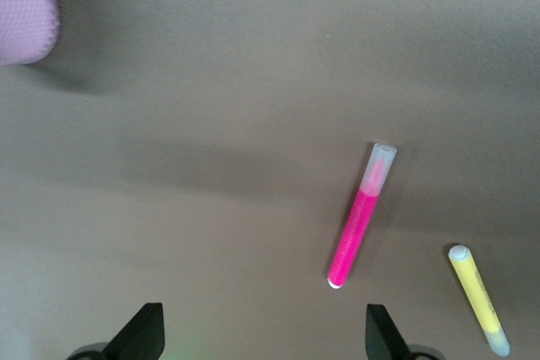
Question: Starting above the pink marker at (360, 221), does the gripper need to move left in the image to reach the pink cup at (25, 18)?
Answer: Yes

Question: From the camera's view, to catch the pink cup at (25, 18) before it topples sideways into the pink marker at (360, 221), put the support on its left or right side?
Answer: Right

